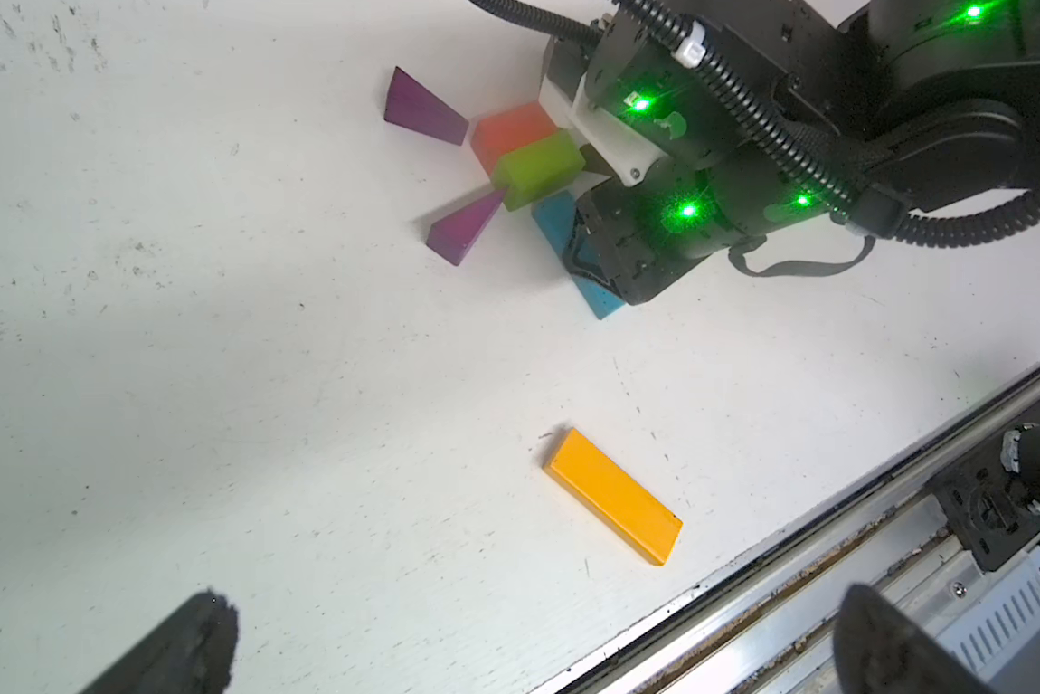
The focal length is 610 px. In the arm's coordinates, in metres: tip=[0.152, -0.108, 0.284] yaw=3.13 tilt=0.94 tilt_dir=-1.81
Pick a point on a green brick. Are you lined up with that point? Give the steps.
Green brick: at (535, 168)
Going straight down, the gripper lands at: (389, 591)
Error right in the picture ≈ 0.075 m
Error up in the picture ≈ 0.253 m
Picture right, in the arm's axes = (cos(yaw), sin(yaw)) = (cos(3.13), sin(3.13)) = (-1.000, 0.012)
Picture up, in the arm's axes = (-sin(yaw), cos(yaw)) = (-0.012, -1.000)
Move = error right * picture right + error up * picture up = 0.075 * (-1.000, 0.012) + 0.253 * (-0.012, -1.000) = (-0.078, -0.252) m
Target = tip + move = (0.152, -0.108) + (-0.078, -0.252) = (0.074, -0.360) m
Distance to move = sqrt((-0.078)^2 + (-0.252)^2) = 0.264 m
Lined up (within 0.02 m)? 0.264 >= 0.02, so no
